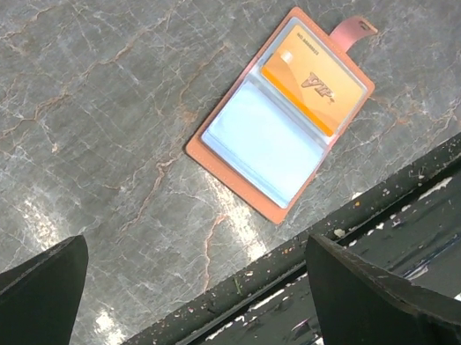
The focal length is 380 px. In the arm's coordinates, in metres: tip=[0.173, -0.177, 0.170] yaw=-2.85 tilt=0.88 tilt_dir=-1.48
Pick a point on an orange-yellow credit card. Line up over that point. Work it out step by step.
Orange-yellow credit card: pixel (302, 69)
Where the gripper would land: (150, 214)
Gap right in the picture ≈ 0.127 m
Gap up in the picture ≈ 0.122 m
Picture right, in the arm's axes = (cos(yaw), sin(yaw)) = (cos(-2.85), sin(-2.85)) = (-0.958, -0.287)
Picture up, in the arm's axes = (-sin(yaw), cos(yaw)) = (0.287, -0.958)
Move = gap right × picture right + gap up × picture up = 0.127 × (-0.958, -0.287) + 0.122 × (0.287, -0.958) = (-0.087, -0.153) m
New position = tip + move = (0.173, -0.177) + (-0.087, -0.153) = (0.086, -0.330) m
Length of the move = √((-0.087)² + (-0.153)²) = 0.176 m
Lined up to begin with (within 0.02 m)? 0.176 ≥ 0.02, so no
